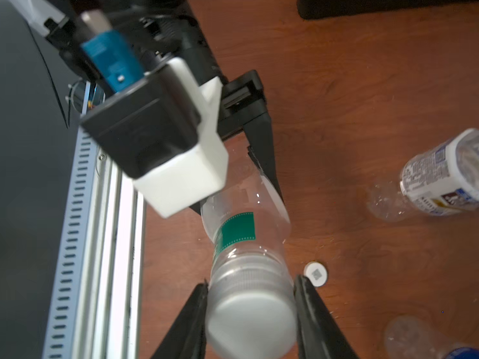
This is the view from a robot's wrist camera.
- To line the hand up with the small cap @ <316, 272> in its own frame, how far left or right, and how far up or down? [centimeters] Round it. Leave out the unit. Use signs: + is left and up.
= (-9, -17)
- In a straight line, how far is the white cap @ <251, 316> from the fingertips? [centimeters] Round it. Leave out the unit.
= 1
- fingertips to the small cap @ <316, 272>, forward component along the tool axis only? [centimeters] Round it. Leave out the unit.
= 15
